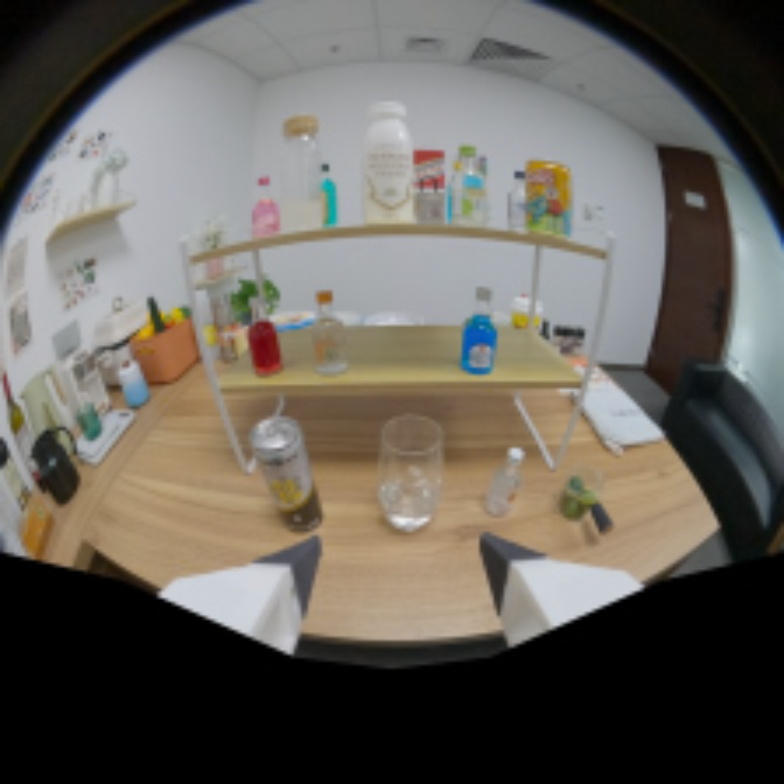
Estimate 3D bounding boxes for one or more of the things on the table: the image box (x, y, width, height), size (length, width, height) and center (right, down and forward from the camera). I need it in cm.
metal shaker can: [248, 416, 74, 116]; [5.1, 4.9, 14.5]; [-11.2, 10.6, 32.0] cm
clear drinking glass: [378, 413, 66, 119]; [6.9, 6.7, 13.5]; [1.9, 10.1, 33.4] cm
clear drinking glass: [556, 466, 50, 56]; [6.5, 4.9, 5.7]; [25.0, 13.9, 33.8] cm

